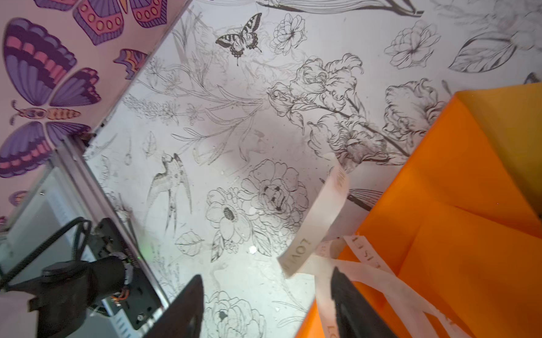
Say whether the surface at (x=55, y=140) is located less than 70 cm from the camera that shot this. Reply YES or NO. YES
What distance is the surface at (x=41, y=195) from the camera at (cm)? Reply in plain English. In this image, the depth of the surface at (x=41, y=195) is roughly 46.7 cm.
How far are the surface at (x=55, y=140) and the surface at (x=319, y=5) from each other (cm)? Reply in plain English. Between the surface at (x=55, y=140) and the surface at (x=319, y=5), the distance is 60.6 cm.
